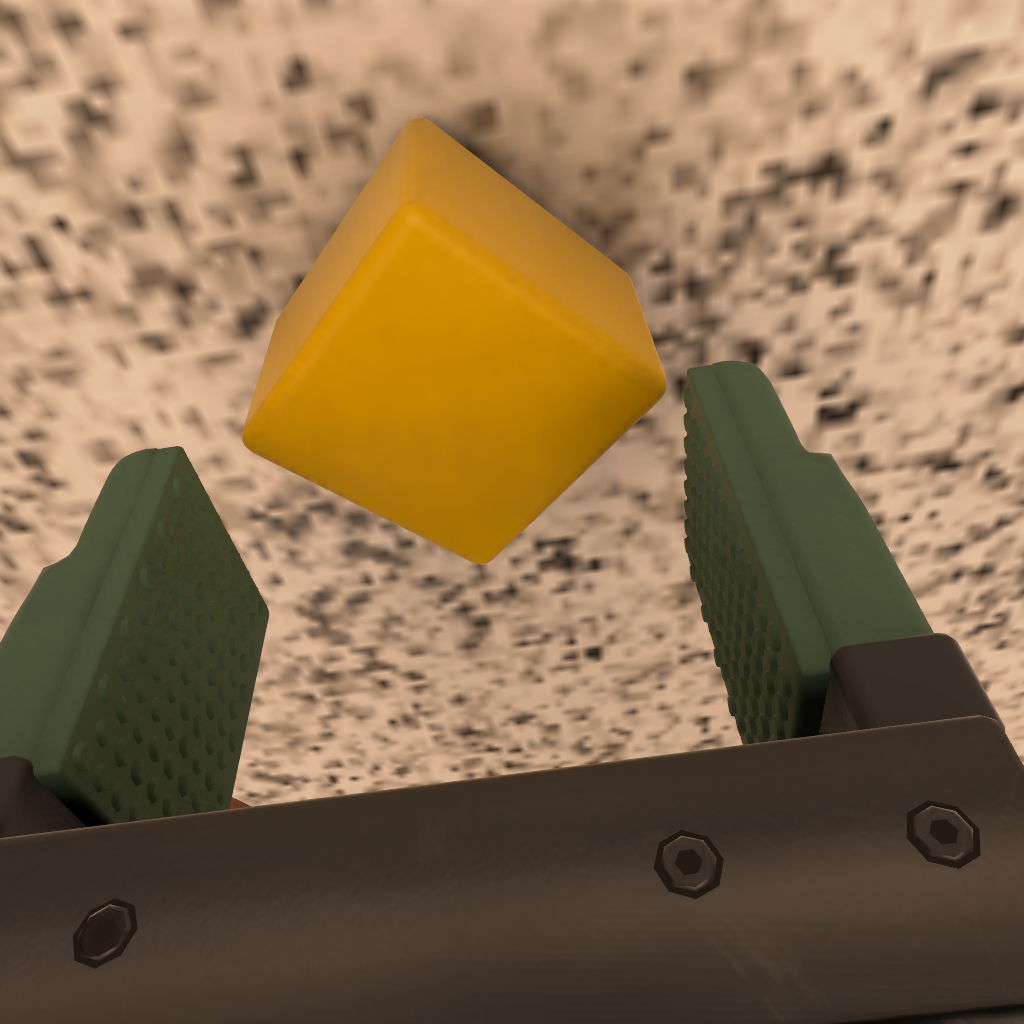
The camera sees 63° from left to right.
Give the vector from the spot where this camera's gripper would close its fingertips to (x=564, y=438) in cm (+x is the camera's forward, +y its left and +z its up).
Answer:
(0.4, -1.7, 1.0)

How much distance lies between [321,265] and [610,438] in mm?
57

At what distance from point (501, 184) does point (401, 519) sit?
59mm

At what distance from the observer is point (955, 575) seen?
0.224 meters

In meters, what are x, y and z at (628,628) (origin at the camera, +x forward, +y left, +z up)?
(0.232, -0.032, -0.032)

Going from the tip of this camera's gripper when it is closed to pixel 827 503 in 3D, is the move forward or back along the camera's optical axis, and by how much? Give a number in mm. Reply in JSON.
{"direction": "back", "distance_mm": 39}

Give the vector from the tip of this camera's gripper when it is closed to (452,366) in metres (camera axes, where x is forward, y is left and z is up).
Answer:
(-0.007, 0.000, 0.020)

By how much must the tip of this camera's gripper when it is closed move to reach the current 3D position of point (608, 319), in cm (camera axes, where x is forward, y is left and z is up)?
(-0.1, -2.4, 2.8)

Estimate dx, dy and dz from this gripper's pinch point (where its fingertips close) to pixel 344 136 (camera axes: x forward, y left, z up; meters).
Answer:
(0.010, 0.019, 0.061)

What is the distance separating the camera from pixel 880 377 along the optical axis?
0.180 metres

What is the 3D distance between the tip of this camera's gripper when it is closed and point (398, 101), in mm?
67

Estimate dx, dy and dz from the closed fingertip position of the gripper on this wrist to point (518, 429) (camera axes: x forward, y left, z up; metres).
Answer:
(0.002, -0.010, 0.012)

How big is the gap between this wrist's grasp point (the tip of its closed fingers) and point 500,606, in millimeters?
96

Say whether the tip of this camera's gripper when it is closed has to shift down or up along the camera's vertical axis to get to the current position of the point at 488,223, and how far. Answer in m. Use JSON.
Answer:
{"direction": "up", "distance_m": 0.041}

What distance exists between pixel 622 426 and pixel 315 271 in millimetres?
60

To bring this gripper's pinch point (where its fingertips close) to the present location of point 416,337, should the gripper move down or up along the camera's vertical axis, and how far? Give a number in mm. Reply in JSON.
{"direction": "up", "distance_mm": 24}

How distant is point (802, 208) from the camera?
153mm

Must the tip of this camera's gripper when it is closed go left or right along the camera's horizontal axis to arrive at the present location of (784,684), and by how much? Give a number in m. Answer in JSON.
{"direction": "right", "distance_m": 0.036}

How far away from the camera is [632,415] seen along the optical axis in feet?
0.434

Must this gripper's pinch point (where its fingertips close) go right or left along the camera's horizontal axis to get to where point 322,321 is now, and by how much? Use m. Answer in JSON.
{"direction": "left", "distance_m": 0.018}
